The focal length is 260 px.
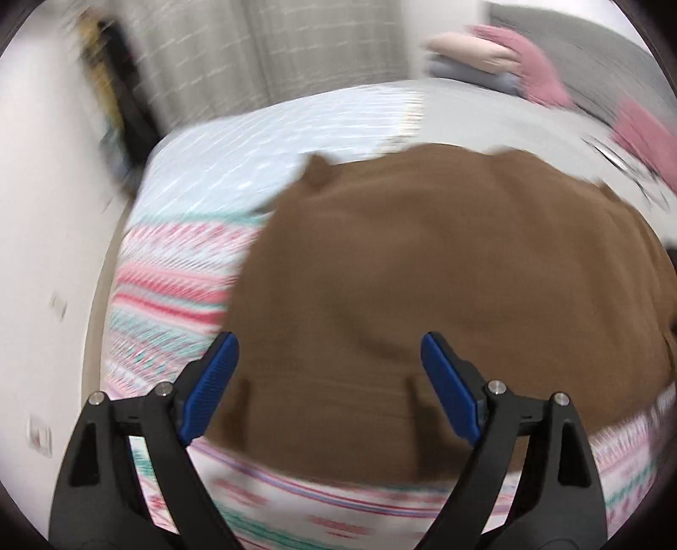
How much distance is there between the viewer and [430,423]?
0.12 m

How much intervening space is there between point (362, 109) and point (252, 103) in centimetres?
128.5

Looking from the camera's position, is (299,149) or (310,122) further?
(310,122)

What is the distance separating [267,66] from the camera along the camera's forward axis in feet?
4.63

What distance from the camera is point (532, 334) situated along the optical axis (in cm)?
14.7

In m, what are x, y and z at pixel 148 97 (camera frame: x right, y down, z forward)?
(-1.210, -1.136, 1.144)

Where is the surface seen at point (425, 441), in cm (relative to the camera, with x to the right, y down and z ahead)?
(5.6, 10.1, 11.7)

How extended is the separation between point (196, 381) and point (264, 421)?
0.09 m

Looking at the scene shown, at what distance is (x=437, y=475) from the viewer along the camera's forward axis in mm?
101

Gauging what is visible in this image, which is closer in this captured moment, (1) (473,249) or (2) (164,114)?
(1) (473,249)

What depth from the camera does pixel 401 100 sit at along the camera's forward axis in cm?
73.1

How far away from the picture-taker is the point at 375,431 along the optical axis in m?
0.13

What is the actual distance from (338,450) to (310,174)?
32.3cm

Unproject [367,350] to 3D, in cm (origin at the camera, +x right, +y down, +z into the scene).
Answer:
(2.6, 5.6, 16.5)

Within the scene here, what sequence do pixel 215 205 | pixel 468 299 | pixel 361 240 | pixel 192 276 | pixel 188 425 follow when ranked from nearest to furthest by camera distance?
pixel 188 425 < pixel 468 299 < pixel 361 240 < pixel 192 276 < pixel 215 205

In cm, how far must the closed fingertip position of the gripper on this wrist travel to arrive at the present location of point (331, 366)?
4.2

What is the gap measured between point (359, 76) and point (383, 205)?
210.7 cm

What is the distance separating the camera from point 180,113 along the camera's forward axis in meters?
1.34

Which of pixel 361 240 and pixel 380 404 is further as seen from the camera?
pixel 361 240

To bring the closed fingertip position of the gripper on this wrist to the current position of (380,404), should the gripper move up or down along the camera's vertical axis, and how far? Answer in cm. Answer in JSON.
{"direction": "down", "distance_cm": 4.8}

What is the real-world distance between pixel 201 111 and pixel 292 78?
0.69 meters

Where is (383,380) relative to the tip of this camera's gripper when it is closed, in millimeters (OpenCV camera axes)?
(35, 37, 18)

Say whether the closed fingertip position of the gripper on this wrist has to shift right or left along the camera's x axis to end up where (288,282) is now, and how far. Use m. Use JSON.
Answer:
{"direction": "left", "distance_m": 0.032}

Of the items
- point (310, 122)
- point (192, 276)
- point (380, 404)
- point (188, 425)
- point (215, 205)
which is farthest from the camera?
point (310, 122)

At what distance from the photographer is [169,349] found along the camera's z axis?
0.721 ft

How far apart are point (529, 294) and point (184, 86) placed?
1990 millimetres

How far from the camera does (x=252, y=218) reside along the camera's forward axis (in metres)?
0.35
